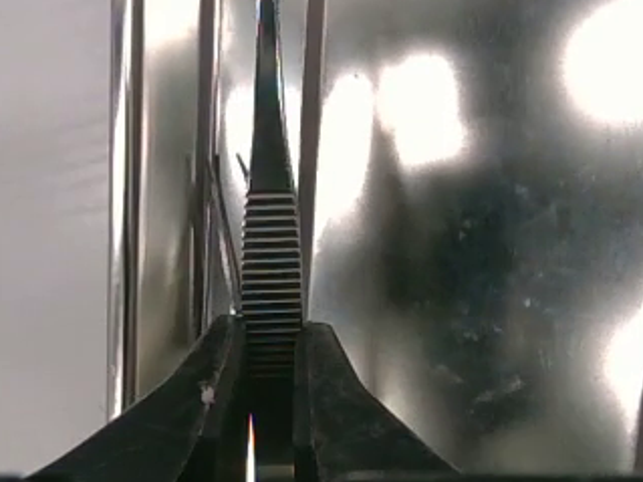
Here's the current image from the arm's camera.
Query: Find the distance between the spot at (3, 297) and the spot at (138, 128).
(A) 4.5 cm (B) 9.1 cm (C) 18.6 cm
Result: B
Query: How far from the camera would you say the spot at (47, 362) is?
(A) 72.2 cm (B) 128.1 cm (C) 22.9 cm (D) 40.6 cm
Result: C
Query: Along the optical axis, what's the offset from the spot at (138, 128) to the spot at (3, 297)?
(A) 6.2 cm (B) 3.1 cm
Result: A
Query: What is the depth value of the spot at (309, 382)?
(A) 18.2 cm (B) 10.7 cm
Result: B
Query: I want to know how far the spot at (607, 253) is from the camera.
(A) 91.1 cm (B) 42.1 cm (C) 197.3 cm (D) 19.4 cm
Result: D
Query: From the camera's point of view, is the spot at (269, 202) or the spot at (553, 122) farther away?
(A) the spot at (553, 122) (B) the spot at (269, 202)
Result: A
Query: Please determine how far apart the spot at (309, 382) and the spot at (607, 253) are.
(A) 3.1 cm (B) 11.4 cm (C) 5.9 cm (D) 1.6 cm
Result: B
